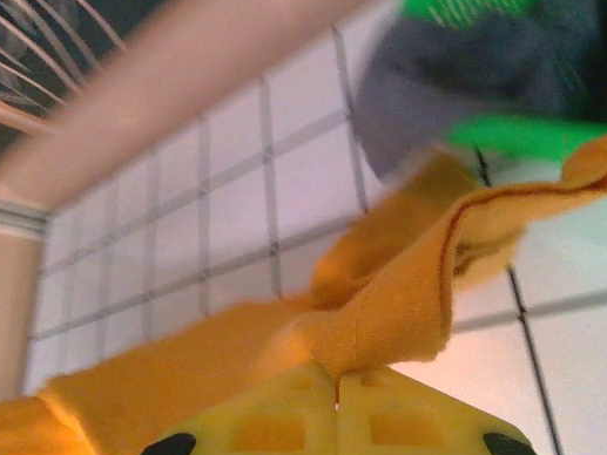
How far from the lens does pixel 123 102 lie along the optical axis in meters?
0.56

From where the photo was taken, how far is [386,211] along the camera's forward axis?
34.4 centimetres

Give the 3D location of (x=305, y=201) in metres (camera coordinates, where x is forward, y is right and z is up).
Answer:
(0.416, 0.003, 0.024)

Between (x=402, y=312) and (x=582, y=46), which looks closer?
(x=402, y=312)

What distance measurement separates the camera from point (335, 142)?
0.41 meters

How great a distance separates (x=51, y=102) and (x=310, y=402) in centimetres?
59.5

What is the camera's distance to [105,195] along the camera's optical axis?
679 mm

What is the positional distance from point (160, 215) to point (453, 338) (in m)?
0.39

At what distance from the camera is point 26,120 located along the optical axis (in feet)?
1.92

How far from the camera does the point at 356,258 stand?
0.35 meters

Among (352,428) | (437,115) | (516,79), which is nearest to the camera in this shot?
(352,428)

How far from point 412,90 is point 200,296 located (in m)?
0.32

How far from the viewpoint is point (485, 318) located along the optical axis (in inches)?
11.38

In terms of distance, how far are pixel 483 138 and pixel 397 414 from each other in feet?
0.59

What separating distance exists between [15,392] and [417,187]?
2.273ft

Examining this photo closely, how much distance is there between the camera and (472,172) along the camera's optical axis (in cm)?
31.7

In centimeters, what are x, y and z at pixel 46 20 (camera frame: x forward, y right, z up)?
(44.6, -24.5, 19.8)

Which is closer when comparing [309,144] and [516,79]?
[516,79]

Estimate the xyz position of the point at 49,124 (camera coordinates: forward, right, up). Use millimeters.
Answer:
(592, -318, 130)

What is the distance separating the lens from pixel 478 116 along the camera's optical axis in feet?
0.72

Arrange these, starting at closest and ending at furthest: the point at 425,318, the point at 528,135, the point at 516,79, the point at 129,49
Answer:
the point at 425,318 < the point at 528,135 < the point at 516,79 < the point at 129,49

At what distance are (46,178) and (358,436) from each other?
2.486 feet

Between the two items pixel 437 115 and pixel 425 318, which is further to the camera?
pixel 437 115
